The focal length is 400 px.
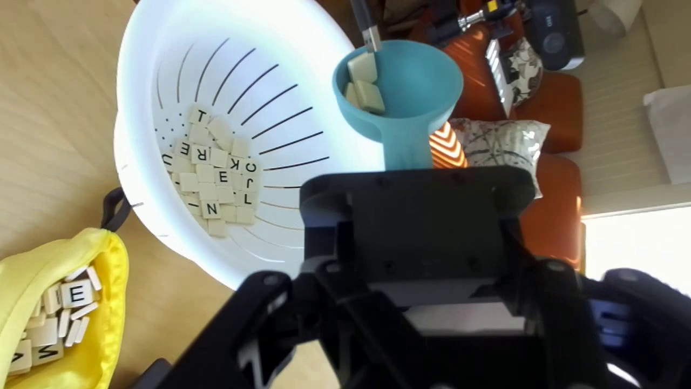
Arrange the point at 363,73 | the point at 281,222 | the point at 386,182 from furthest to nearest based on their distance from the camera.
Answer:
the point at 281,222 > the point at 363,73 > the point at 386,182

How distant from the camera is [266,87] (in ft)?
1.342

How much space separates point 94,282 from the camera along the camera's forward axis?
0.971ft

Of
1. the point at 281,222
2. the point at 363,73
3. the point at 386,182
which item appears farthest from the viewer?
the point at 281,222

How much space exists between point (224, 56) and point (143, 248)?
0.190 meters

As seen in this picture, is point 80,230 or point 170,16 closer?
point 170,16

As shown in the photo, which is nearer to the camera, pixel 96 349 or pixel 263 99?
pixel 96 349

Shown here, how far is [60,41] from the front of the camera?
1.101 ft

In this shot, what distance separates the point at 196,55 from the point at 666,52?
2081 millimetres

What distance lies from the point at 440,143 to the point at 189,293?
0.755 m

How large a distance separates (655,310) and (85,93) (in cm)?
40.7

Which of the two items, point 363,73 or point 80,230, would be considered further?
point 80,230

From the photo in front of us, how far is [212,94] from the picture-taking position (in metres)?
0.394

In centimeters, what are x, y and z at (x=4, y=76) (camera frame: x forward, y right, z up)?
(30.3, -26.3, 9.2)

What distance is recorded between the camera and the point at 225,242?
0.374m

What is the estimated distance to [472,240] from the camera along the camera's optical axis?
143 mm

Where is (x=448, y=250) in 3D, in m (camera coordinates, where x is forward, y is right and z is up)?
(0.141, 0.036, -0.019)

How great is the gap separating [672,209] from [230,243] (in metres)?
1.469

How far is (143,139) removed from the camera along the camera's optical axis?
22.4cm

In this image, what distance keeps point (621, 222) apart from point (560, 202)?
23.2 cm

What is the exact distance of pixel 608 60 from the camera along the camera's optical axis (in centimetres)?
184.2

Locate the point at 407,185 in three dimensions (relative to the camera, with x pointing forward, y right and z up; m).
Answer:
(0.156, 0.023, 0.005)

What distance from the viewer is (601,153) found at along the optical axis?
1558 millimetres
